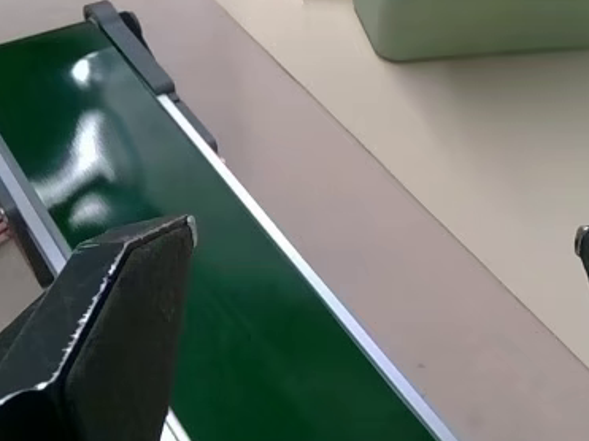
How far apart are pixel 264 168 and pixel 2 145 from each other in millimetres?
152

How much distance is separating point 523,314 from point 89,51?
28.5 centimetres

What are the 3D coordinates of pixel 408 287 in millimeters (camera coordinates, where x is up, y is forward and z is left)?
(-38, 356, -65)

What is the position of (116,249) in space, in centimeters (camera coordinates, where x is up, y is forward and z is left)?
(-0.3, 7.8, 2.1)

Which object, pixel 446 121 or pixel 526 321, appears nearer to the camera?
pixel 526 321

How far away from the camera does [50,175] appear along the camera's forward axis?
29.5 centimetres

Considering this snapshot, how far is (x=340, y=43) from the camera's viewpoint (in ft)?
1.603

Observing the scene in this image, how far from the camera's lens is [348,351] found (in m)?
0.249

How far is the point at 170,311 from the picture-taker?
9.2cm

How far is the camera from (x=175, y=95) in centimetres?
34.4

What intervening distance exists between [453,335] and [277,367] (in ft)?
0.440

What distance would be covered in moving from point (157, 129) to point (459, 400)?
8.07 inches

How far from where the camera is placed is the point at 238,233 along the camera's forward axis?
0.284 m

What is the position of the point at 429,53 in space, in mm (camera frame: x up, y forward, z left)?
(127, 466, -102)

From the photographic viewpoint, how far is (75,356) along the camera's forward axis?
62 mm

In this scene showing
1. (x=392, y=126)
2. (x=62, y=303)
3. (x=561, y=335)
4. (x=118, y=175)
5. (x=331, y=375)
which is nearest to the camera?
(x=62, y=303)

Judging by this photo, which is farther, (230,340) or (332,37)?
(332,37)

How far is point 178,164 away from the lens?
0.309m

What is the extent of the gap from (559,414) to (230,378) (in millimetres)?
181

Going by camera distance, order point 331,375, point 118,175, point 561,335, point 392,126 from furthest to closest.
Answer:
point 392,126 → point 561,335 → point 118,175 → point 331,375

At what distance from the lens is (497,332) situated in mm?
343

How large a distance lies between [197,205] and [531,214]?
22.4cm

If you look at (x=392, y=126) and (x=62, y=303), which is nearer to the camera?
(x=62, y=303)
